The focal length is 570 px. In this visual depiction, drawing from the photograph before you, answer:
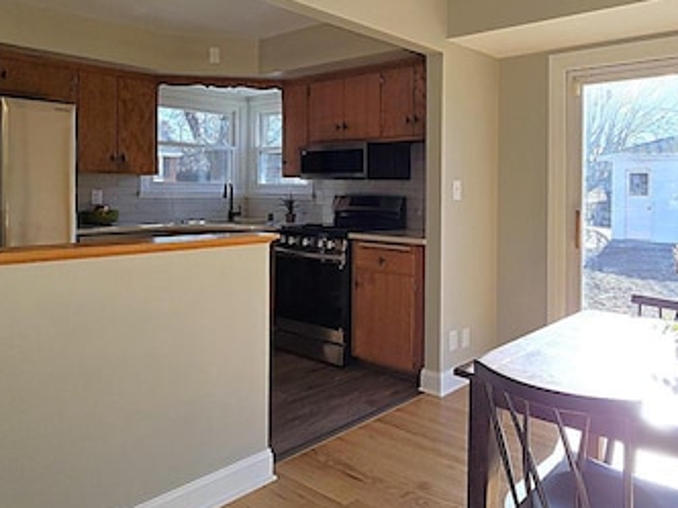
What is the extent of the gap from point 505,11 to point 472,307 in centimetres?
192

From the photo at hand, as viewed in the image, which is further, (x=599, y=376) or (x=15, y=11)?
(x=15, y=11)

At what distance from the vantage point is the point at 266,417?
278 centimetres

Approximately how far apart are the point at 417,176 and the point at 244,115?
2.52 meters

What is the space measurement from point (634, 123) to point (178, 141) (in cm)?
426

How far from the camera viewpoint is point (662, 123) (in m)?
3.09

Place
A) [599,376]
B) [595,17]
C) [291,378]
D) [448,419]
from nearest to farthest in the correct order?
1. [599,376]
2. [595,17]
3. [448,419]
4. [291,378]

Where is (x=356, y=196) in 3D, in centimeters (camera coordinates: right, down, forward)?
(17, -49, 473)

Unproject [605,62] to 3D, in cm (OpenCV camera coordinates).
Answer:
(167, -120, 321)

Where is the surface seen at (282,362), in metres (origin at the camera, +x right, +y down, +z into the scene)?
(-0.36, 0.77, 4.43)

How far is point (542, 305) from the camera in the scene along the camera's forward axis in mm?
3712

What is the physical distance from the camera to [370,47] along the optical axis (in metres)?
3.93

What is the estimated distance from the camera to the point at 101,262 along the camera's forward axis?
220cm

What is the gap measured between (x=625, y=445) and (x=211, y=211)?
5.24 m

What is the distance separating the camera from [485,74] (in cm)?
369

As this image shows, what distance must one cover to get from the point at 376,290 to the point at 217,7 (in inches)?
88.3

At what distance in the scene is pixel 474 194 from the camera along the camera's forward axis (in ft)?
12.2

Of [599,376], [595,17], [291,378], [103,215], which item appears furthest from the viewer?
[103,215]

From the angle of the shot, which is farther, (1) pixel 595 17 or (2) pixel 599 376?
(1) pixel 595 17

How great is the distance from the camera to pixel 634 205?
326cm

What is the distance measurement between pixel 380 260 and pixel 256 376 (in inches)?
57.9

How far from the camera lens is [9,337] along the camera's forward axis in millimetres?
2046
